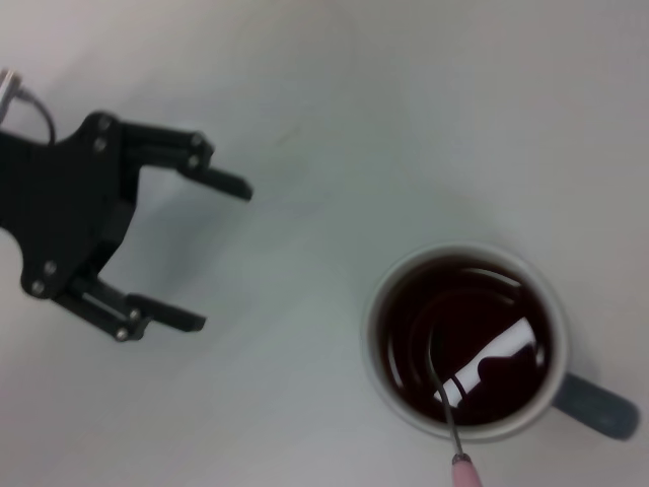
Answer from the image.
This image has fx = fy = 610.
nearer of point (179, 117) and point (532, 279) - Point (532, 279)
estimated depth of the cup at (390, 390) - 24.6 centimeters
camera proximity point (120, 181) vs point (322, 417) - Point (120, 181)
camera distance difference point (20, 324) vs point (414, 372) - 12.7 centimeters
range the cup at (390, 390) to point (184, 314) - 9.1 centimeters
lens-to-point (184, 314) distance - 25.8 centimeters
